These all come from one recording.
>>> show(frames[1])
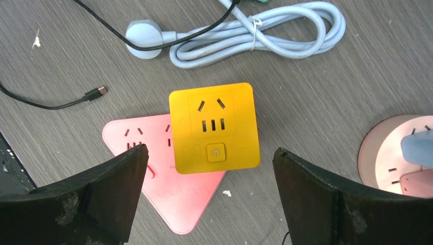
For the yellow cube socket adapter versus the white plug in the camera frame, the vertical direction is down.
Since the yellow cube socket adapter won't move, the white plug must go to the right in the image to meet it.
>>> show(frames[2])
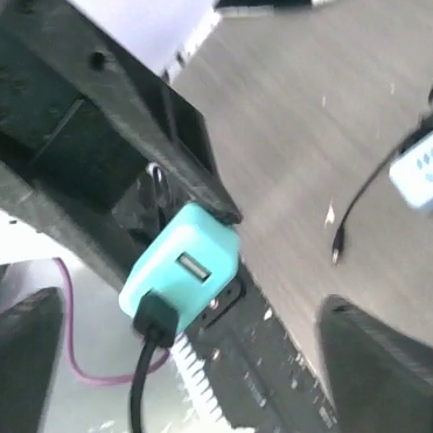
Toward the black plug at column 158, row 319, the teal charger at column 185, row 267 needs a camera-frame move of 0.3 inches left, 0.6 inches down and 0.3 inches back.
